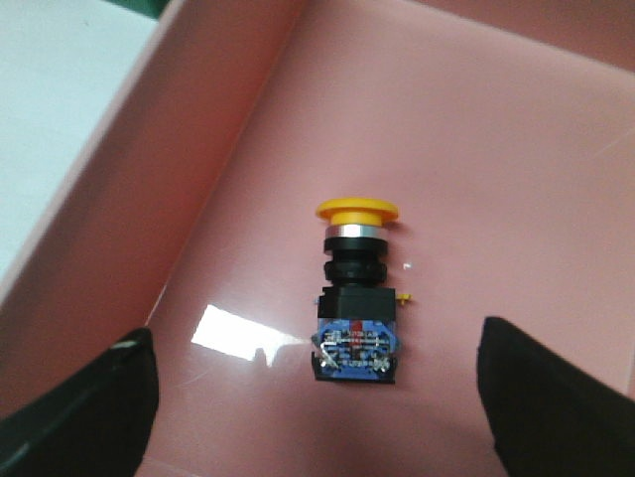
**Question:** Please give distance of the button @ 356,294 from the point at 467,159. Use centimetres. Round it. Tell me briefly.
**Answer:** Roughly 11cm in a straight line.

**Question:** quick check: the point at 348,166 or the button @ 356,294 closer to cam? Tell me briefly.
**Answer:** The button @ 356,294 is nearer.

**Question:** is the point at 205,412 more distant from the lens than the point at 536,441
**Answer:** Yes

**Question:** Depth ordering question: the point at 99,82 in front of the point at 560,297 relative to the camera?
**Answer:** No

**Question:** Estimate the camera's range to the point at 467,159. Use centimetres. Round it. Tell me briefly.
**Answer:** Around 26cm.

